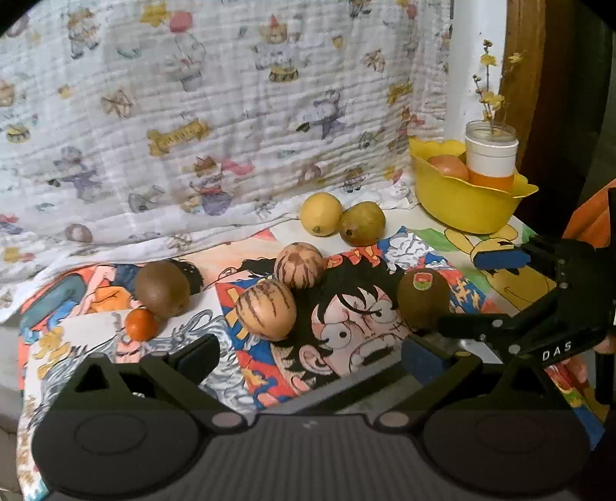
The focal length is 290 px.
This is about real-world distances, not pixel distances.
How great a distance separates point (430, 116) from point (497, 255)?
1.028 feet

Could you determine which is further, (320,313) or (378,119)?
(378,119)

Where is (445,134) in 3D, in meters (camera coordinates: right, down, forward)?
(0.253, -0.250, 0.452)

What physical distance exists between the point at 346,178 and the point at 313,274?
198 mm

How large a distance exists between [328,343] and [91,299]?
27.6 centimetres

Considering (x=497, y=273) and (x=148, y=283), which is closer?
(x=148, y=283)

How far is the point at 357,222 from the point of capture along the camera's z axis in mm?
340

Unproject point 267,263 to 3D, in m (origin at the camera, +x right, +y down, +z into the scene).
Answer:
(-0.052, -0.005, 0.341)

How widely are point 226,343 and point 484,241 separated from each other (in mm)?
397

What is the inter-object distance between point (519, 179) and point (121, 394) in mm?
536

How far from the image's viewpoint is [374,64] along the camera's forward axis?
0.987ft

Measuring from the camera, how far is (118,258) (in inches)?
11.58

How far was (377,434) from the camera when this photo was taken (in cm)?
5.4

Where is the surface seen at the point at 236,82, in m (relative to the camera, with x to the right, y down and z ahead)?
(-0.080, -0.199, 0.253)

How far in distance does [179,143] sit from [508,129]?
43.4 cm

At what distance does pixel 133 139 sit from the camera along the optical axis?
0.766 feet

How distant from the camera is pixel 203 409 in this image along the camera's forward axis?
6.3 centimetres

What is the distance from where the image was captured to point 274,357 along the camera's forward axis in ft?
0.805

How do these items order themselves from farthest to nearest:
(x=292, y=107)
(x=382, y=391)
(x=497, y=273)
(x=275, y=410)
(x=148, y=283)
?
(x=497, y=273)
(x=292, y=107)
(x=148, y=283)
(x=382, y=391)
(x=275, y=410)

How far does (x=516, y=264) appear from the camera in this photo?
21.6cm

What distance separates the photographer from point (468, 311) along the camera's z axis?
0.902 ft

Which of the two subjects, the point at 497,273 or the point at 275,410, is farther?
the point at 497,273

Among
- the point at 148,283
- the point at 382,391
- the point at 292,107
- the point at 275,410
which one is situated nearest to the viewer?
the point at 275,410
